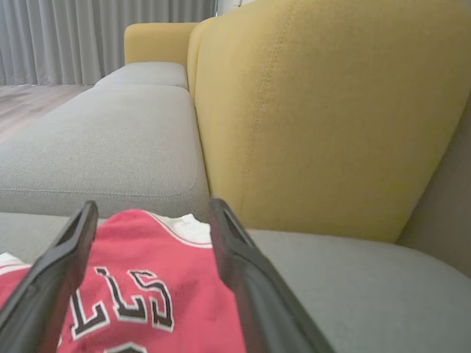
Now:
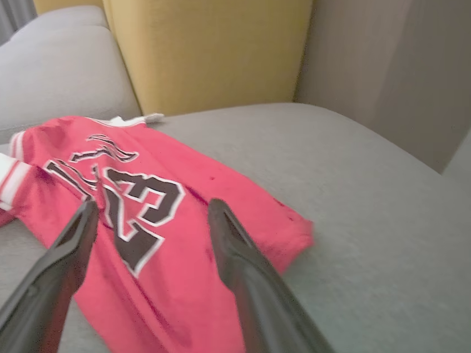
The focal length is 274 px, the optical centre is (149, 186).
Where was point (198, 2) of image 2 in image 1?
[315, 114]
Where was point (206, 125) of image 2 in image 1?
[305, 271]
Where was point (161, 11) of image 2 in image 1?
[268, 115]
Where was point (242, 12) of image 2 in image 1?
[366, 133]
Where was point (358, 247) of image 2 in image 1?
out of view
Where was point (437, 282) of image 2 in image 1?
out of view
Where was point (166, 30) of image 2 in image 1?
[268, 135]
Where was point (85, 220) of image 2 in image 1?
on the gripper
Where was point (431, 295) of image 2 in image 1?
out of view
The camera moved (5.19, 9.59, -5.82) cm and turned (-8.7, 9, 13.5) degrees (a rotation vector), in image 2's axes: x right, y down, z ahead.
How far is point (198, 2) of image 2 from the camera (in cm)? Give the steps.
Match in image 1: (315, 114)
Lens distortion: small
Corrected for the turn = (315, 114) rotated by (8.7, -9, -13.5) degrees = (244, 43)
Shift in x = 244 - 198 = 46 px
Pixels from centre = 244 - 149 = 95 px
Depth = (focal length * move right - pixels from centre * move ahead) / shift = (274 * 5.19 - 95 * (-5.82)) / 46 = (1422.06 - (-552.9)) / 46 = 1974.96 / 46 = 42.9 cm
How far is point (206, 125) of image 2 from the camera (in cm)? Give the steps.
Match in image 1: (305, 271)
Lens distortion: small
Corrected for the turn = (305, 271) rotated by (8.7, -9, -13.5) degrees = (259, 193)
Shift in y = 193 - 125 = 68 px
Pixels from centre = 193 - 186 = 7 px
Depth = (focal length * move down - pixels from centre * move ahead) / shift = (274 * 9.59 - 7 * (-5.82)) / 68 = (2627.66 - (-40.74)) / 68 = 2668.4 / 68 = 39.2 cm
